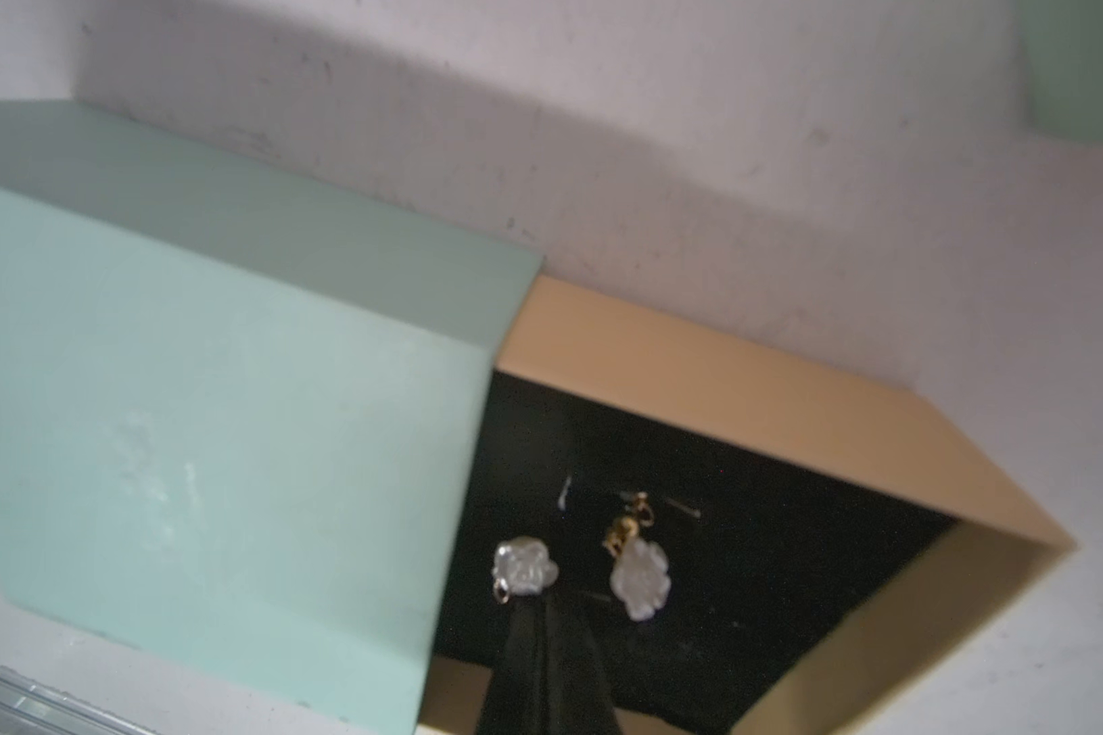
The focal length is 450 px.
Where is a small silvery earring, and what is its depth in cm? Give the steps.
Location: (524, 573)
Edge pixels: (492, 574), (550, 560)
Span in pixels = √((550 - 492)² + (574 - 560)²) = 60 px
Actual span ≈ 1.2 cm
Distance = focal length × actual span / span in pixels = 450 × 1.2 / 60 = 9.0 cm
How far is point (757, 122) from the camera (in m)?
0.067
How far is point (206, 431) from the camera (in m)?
0.069
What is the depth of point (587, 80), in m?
0.069
